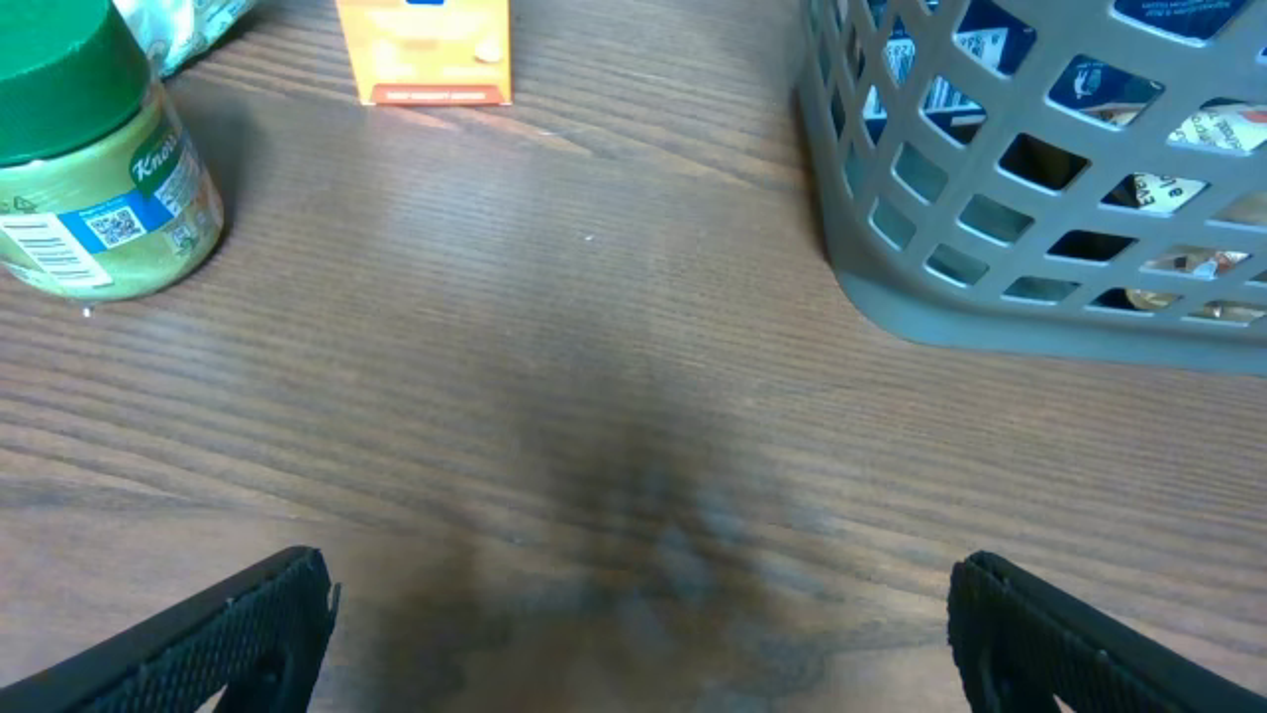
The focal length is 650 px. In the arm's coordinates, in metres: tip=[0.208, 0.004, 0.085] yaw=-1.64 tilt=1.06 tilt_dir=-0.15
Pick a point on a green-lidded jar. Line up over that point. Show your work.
Green-lidded jar: at (111, 214)
Going straight down, the gripper lands at: (584, 680)
Error right in the image ≈ -0.151 m
Error up in the image ≈ 0.116 m
Image right, in the arm's axes = (cos(yaw), sin(yaw)) = (cos(-1.64), sin(-1.64)) = (-0.069, -0.998)
Image up, in the arm's axes = (-sin(yaw), cos(yaw)) = (0.998, -0.069)
Move = error right · image right + error up · image up = -0.151 · (-0.069, -0.998) + 0.116 · (0.998, -0.069) = (0.126, 0.143) m
New position = tip + move = (0.208, 0.004) + (0.126, 0.143) = (0.334, 0.147) m
Length of the move = √(0.126² + 0.143²) = 0.191 m
Lined up to begin with (within 0.02 m)? 0.191 ≥ 0.02, so no
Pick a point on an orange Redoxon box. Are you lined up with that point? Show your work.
Orange Redoxon box: at (428, 46)
Going straight down, the gripper lands at: (584, 680)
Error right in the image ≈ -0.081 m
Error up in the image ≈ 0.234 m
Image right, in the arm's axes = (cos(yaw), sin(yaw)) = (cos(-1.64), sin(-1.64)) = (-0.069, -0.998)
Image up, in the arm's axes = (-sin(yaw), cos(yaw)) = (0.998, -0.069)
Move = error right · image right + error up · image up = -0.081 · (-0.069, -0.998) + 0.234 · (0.998, -0.069) = (0.239, 0.065) m
New position = tip + move = (0.208, 0.004) + (0.239, 0.065) = (0.447, 0.069) m
Length of the move = √(0.239² + 0.065²) = 0.248 m
Lined up (within 0.02 m)? 0.248 ≥ 0.02, so no
